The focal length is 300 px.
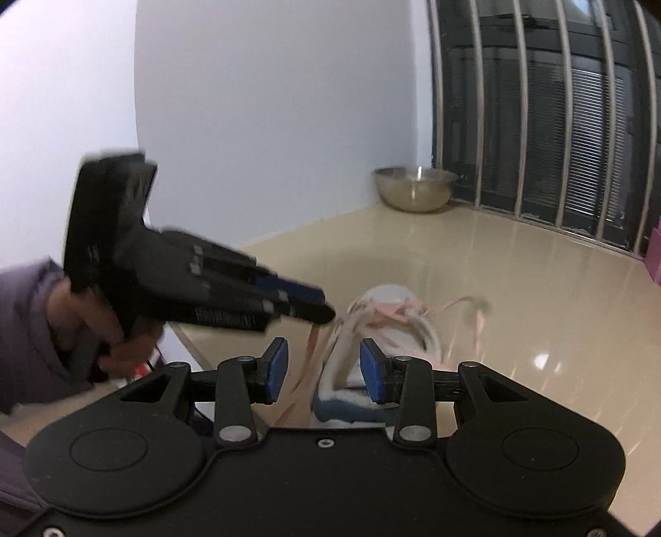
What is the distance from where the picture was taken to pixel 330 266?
52.4 centimetres

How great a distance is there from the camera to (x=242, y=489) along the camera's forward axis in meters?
0.040

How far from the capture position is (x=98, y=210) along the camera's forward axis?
11.9 centimetres

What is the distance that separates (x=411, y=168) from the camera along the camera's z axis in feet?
2.834

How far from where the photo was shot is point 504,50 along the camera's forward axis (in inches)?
23.21

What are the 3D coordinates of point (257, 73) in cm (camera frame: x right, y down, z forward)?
(-13.2, -38.0, 49.7)

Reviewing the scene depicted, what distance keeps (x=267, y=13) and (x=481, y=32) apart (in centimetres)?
61.8

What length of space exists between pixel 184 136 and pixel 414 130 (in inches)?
29.52

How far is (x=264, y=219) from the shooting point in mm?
627

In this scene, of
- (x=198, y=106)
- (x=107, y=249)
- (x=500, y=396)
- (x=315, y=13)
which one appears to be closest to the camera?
(x=500, y=396)

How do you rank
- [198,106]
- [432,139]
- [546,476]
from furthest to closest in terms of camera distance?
[432,139]
[198,106]
[546,476]

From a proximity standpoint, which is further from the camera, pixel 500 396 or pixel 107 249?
pixel 107 249

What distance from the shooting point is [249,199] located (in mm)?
586

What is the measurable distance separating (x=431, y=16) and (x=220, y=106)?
28.78 inches

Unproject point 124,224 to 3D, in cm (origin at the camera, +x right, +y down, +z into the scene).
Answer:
(-10.7, -2.4, 13.7)

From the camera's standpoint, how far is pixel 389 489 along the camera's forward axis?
0.040 metres

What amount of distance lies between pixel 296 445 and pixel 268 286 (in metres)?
0.186

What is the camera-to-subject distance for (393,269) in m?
0.510

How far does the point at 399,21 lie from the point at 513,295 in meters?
0.874

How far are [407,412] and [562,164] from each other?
0.871 m

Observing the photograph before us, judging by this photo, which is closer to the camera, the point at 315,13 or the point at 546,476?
the point at 546,476

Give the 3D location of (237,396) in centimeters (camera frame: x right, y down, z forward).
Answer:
(-2.2, 3.2, 7.0)

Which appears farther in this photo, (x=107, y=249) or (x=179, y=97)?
(x=179, y=97)
